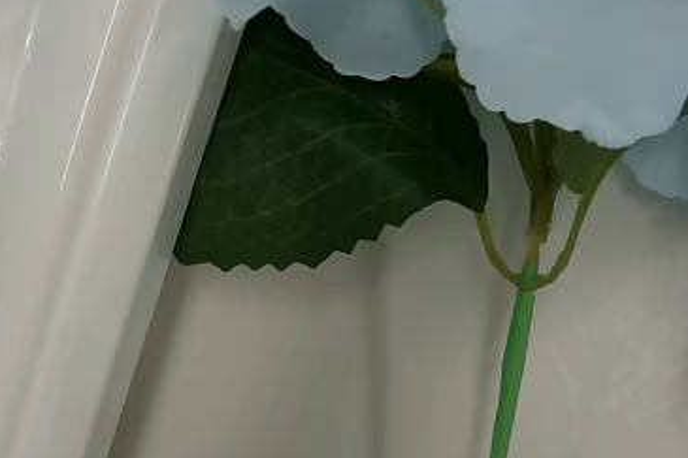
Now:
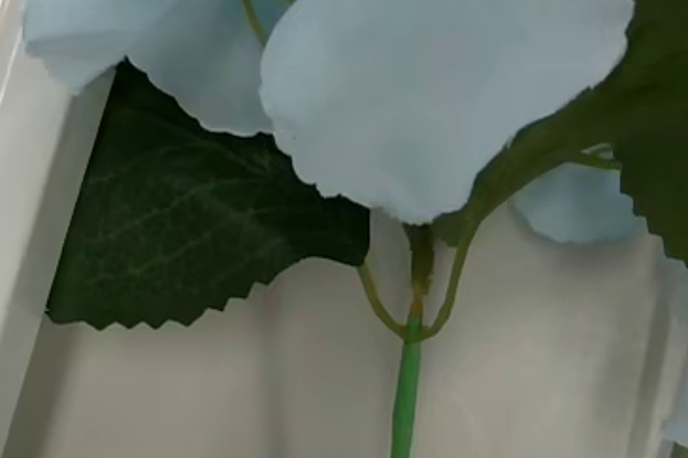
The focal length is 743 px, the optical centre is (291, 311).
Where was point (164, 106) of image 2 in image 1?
[297, 51]
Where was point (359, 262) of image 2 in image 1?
[480, 209]
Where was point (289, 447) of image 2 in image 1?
[389, 396]
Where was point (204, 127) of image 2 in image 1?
[337, 71]
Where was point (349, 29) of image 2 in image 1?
out of view
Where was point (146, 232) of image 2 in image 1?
[276, 175]
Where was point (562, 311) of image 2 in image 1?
[660, 269]
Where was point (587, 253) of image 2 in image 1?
[687, 211]
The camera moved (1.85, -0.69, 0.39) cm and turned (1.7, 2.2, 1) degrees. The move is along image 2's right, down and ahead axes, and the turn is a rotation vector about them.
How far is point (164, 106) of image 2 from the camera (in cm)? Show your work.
Same point in image 1: (297, 51)
Lens distortion: small
Without the rotation = (297, 51) rotated by (-1.7, -2.2, -1) degrees = (264, 76)
Parallax in x = 264 - 164 = 100 px
Pixels from centre = 264 - 291 = -27 px
Depth = (focal length * move right - pixels from centre * move ahead) / parallax = (743 * 1.85 - (-27) * 0.39) / 100 = (1374.55 - (-10.53)) / 100 = 1385.08 / 100 = 13.9 cm
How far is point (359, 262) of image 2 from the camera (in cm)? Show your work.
Same point in image 1: (480, 209)
Lens distortion: small
Without the rotation = (480, 209) rotated by (-1.7, -2.2, -1) degrees = (448, 229)
Parallax in x = 448 - 359 = 89 px
Pixels from centre = 448 - 291 = 157 px
Depth = (focal length * move right - pixels from centre * move ahead) / parallax = (743 * 1.85 - 157 * 0.39) / 89 = (1374.55 - 61.23) / 89 = 1313.32 / 89 = 14.8 cm
